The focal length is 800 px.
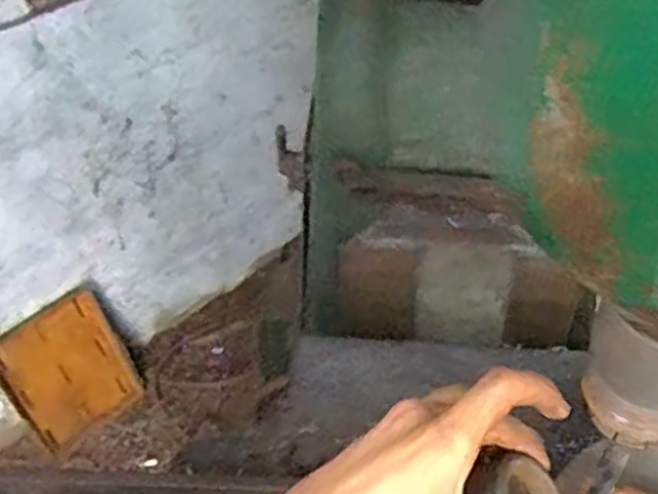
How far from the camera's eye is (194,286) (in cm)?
188.3

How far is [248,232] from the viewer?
1915 millimetres

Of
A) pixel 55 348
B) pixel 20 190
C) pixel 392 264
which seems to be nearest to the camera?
pixel 392 264

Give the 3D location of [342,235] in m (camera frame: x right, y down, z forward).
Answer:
(0.015, -0.011, 0.837)

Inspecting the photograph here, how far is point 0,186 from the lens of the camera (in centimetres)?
144.4

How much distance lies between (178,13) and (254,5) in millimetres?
176

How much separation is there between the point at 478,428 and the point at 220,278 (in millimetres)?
1616

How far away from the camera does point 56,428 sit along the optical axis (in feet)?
5.471

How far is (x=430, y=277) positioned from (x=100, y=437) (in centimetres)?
111.7

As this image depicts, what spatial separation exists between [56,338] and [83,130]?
414 millimetres

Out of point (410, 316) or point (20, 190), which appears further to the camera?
point (20, 190)

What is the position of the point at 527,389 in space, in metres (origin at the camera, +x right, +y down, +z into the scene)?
(0.088, 0.063, 0.347)

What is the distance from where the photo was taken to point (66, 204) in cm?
154.4

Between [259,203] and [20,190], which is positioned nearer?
[20,190]

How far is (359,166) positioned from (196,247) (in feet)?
3.538

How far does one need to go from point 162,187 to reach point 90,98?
0.866 feet

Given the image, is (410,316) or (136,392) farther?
(136,392)

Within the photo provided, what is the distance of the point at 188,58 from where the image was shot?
1591 millimetres

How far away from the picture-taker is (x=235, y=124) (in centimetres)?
175.9

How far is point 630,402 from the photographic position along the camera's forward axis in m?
0.276

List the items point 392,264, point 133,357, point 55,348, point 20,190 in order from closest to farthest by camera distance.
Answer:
1. point 392,264
2. point 20,190
3. point 55,348
4. point 133,357

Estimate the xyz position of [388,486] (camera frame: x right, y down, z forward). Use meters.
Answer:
(0.025, 0.102, 0.335)

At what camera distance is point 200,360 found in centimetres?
187.0
